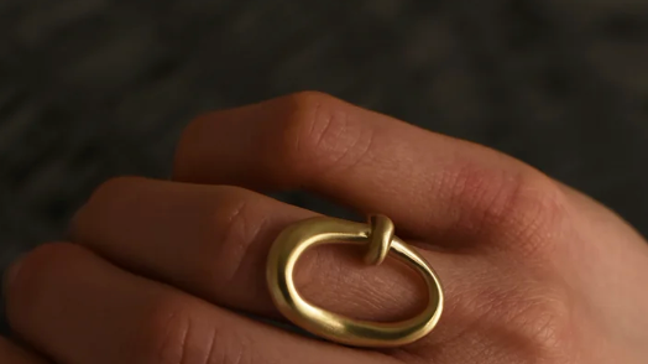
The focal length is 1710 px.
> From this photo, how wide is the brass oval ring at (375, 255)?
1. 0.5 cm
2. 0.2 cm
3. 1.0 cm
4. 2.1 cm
4
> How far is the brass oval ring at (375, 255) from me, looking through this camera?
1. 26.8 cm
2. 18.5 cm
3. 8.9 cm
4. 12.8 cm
1
